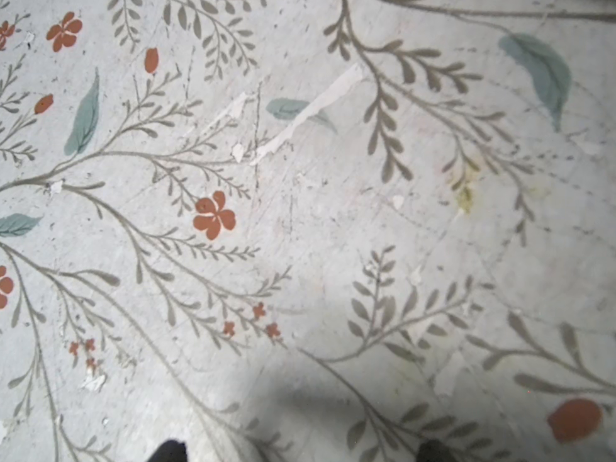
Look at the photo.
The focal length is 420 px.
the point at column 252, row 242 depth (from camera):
123 millimetres.
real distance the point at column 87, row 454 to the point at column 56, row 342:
34 millimetres.
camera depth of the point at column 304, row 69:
129 millimetres.
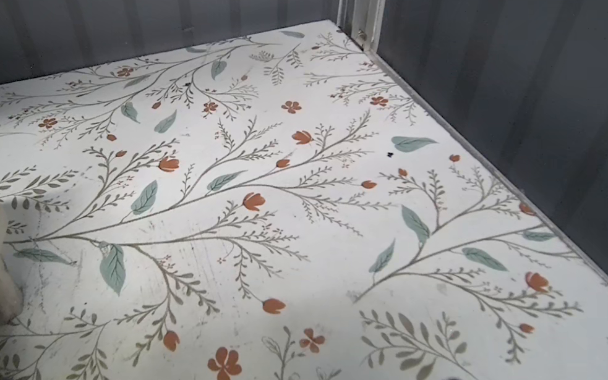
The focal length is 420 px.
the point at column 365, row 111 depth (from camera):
358 millimetres.
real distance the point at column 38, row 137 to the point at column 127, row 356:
208 millimetres.
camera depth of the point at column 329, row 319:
230 millimetres.
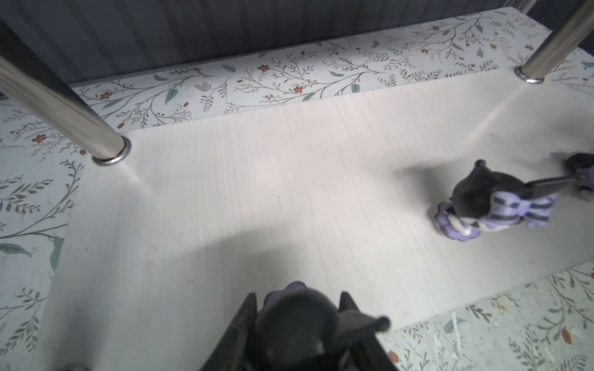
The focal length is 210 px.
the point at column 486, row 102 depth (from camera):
226 millimetres.
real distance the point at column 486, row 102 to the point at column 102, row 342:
376 millimetres.
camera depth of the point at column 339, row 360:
64 millimetres.
